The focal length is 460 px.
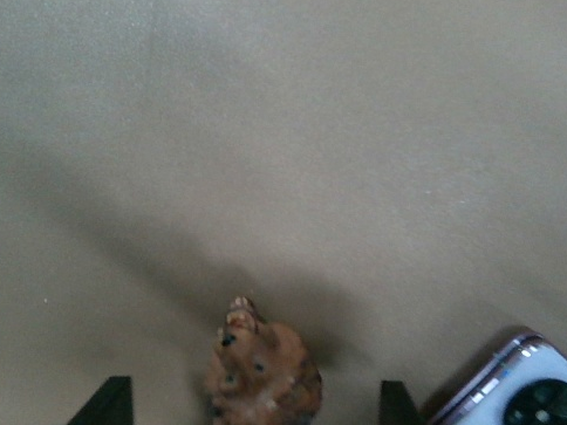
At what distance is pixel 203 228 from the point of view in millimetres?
164

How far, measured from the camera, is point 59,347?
16.9cm

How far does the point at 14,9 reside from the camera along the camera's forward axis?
0.508 feet

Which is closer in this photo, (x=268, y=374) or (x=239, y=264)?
(x=268, y=374)

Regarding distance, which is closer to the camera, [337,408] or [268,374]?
[268,374]

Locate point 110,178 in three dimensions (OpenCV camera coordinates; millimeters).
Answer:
(-61, -12, 162)

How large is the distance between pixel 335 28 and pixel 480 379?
0.457 ft

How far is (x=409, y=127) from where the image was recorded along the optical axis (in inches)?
6.31

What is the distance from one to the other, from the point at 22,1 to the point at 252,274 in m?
0.120

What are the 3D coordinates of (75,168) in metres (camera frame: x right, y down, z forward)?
(-0.073, -0.016, 0.161)

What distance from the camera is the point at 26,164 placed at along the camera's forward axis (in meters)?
0.161

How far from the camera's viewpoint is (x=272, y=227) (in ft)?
0.540

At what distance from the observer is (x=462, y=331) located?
171mm

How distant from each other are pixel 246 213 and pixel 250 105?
0.123 feet

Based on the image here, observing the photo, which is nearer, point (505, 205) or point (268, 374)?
point (268, 374)

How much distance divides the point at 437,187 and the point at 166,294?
106 mm

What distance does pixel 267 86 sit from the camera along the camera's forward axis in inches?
6.24

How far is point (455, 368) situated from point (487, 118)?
9.5cm

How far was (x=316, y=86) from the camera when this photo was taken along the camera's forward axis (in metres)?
0.159

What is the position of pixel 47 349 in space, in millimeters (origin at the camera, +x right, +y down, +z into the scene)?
(-90, 52, 169)

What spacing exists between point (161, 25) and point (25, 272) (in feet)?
0.331
